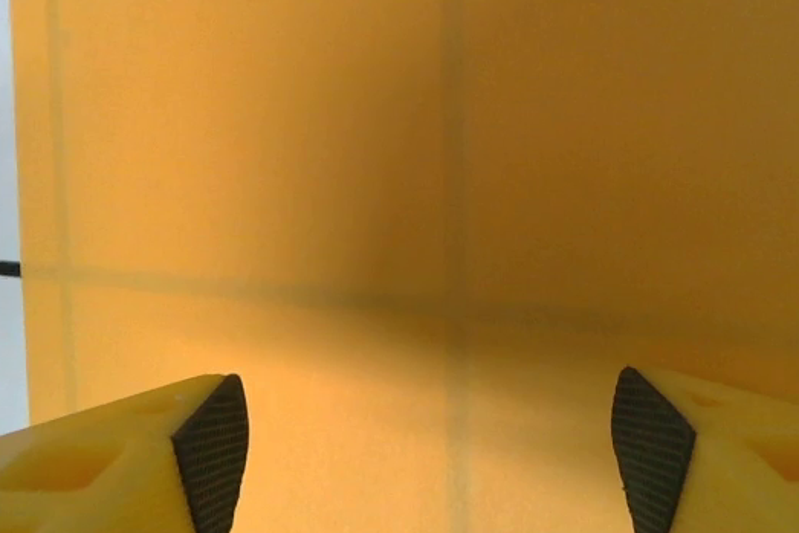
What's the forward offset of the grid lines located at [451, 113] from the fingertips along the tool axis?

Looks like 3.3 cm.

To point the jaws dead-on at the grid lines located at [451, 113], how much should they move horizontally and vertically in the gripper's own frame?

Move the gripper 0.4 cm to the right and 3.5 cm up.

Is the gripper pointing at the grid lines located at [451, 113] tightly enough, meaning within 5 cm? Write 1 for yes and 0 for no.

1

